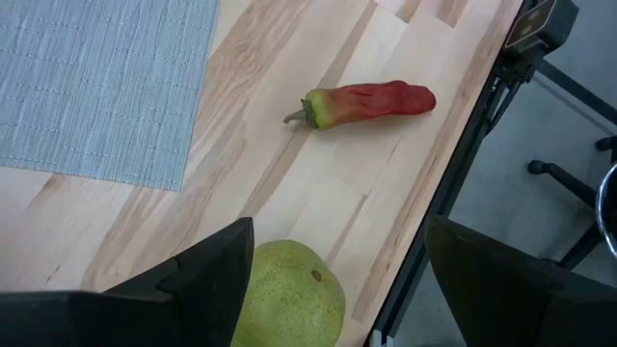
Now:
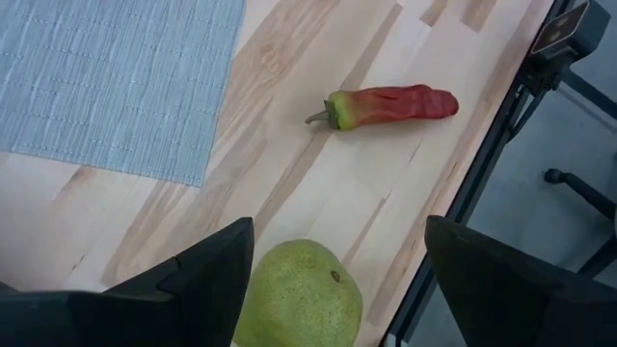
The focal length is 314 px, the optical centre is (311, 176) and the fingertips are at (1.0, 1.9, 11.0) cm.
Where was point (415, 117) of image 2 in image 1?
[393, 113]
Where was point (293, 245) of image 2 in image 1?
[274, 245]
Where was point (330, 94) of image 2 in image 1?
[307, 93]
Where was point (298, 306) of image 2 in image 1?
[278, 306]
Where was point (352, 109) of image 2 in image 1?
[330, 107]
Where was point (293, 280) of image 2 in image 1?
[273, 281]
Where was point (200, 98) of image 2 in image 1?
[175, 101]
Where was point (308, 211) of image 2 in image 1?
[288, 211]
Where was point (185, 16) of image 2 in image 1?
[157, 18]
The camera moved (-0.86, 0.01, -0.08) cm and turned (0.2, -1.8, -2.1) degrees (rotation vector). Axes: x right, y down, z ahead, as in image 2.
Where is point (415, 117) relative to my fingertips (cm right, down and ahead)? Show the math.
Match in image 1: (393, 113)
Lens distortion: small
With the camera's turn undone = (393, 113) rotated by (-0.2, 1.8, 2.1) degrees = (406, 117)
Disparity in x = 406 − 415 = -9 px, too small to triangulate
Estimated depth ≈ 26.4 cm
Right of the camera = (x − centre x) × depth ÷ focal length = (415 − 311) × 26.4 ÷ 314 = 8.7 cm
Down from the camera = (y − centre y) × depth ÷ focal length = (117 − 176) × 26.4 ÷ 314 = -5.0 cm
From the fingertips = (right, down, depth) − fingertips = (8.7, -5.0, 26.4) − (1.0, 1.9, 11.0) = (7.7, -6.9, 15.4) cm
Would closing now pinch that exact spot? no
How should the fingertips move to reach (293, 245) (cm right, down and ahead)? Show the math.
Match in image 1: (274, 245)
Lens distortion: small
With the camera's turn undone = (274, 245) rotated by (-0.2, 1.8, 2.1) degrees = (281, 245)
Disparity in x = 281 − 293 = -12 px
Pixels from centre = 281 − 311 = -30 px
Depth = (focal length × move right − pixels from centre × move ahead) ÷ disparity = (314 × (-0.86) − (-30) × (-0.08)) ÷ (-12) = (-270.04 − 2.4) ÷ (-12) = -272.44 ÷ (-12) = 22.7 cm
Right of the camera = (x − centre x) × depth ÷ focal length = (293 − 311) × 22.7 ÷ 314 = -1.3 cm
Down from the camera = (y − centre y) × depth ÷ focal length = (245 − 176) × 22.7 ÷ 314 = 5.0 cm
From the fingertips = (right, down, depth) − fingertips = (-1.3, 5.0, 22.7) − (1.0, 1.9, 11.0) = (-2.3, 3.1, 11.7) cm
Would closing now pinch that exact spot? no
